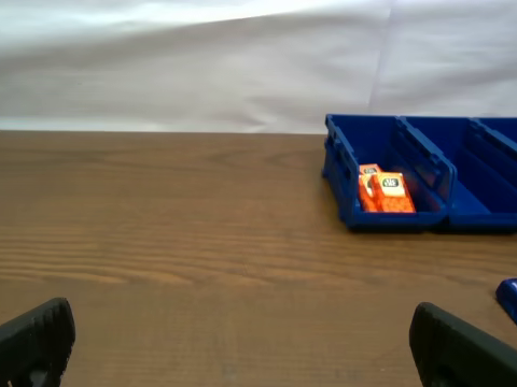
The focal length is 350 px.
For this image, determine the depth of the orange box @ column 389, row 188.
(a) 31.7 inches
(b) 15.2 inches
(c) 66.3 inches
(b) 15.2 inches
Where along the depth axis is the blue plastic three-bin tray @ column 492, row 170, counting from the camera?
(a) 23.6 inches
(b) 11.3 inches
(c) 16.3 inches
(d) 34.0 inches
(c) 16.3 inches
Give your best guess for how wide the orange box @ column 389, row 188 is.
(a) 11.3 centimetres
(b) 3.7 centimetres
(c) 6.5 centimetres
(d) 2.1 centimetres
(b) 3.7 centimetres
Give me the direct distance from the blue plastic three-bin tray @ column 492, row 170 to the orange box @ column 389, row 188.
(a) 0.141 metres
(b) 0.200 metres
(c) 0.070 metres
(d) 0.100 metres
(a) 0.141 metres
